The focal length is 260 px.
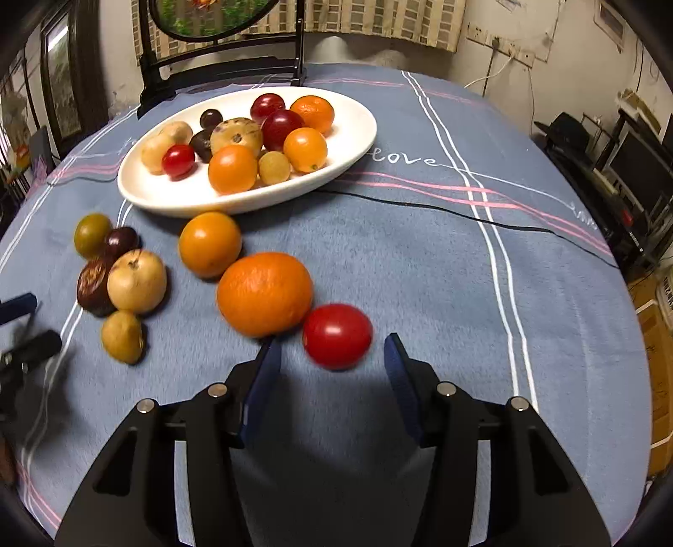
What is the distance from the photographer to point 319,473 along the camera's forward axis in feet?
0.290

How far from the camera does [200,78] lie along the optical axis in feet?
1.211

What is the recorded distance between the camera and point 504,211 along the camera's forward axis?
183 mm

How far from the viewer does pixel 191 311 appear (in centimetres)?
13.0

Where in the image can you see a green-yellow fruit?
(91, 234)

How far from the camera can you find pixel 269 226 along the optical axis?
168mm

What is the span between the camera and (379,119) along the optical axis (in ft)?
0.904

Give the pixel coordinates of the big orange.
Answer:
[265,293]

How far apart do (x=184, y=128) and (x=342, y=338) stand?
267 millimetres

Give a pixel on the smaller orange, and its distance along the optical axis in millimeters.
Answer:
(209, 244), 125 millimeters

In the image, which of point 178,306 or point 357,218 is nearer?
point 178,306

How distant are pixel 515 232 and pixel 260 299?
19.7cm

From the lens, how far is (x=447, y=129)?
0.271 metres

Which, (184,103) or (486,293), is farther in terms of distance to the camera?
(184,103)

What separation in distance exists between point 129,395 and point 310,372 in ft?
0.344

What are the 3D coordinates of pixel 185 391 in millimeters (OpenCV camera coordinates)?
(-74, 59, 104)

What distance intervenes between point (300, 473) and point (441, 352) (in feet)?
0.301

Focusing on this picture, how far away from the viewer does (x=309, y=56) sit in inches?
31.30

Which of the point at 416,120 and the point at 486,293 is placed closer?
the point at 486,293

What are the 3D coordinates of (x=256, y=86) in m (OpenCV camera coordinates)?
(-0.150, -0.368, 0.393)

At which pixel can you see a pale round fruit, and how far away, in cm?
(137, 281), 11.2 cm

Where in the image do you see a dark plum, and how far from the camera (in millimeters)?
[122,242], 137 millimeters

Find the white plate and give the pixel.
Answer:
(358,139)
